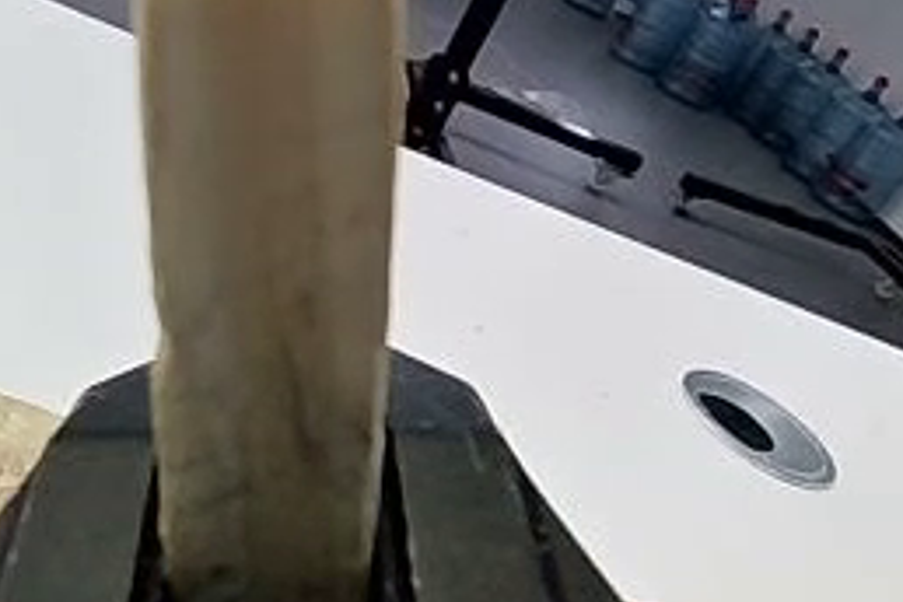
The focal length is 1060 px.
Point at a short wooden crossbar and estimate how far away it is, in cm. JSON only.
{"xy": [264, 180], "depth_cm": 5.7}
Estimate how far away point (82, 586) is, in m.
0.063
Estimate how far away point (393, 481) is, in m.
0.068
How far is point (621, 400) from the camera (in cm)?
34.8
